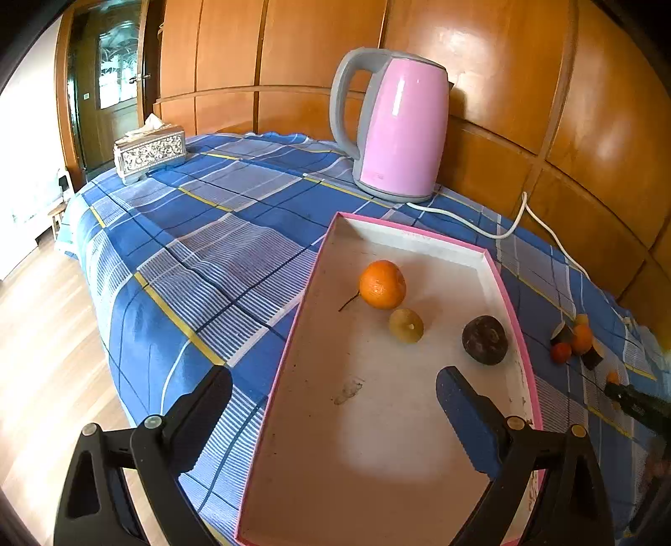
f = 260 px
Of the two, pixel (183, 261) and pixel (376, 371), which is closest to the camera?
Pixel (376, 371).
How far is pixel (376, 371) from pixel (414, 495)? I need it in mm.
95 mm.
Looking at this photo, what's the depth of pixel (120, 252)? I need it in mm.
243 mm.
Is the gap between the camera and pixel (409, 455) smaller than 260 mm?
Yes.
Seen from the camera, which is farther off, pixel (405, 405) or pixel (414, 495)?
Pixel (405, 405).
distance from camera to pixel (438, 150)? I need it in mm.
340 mm.
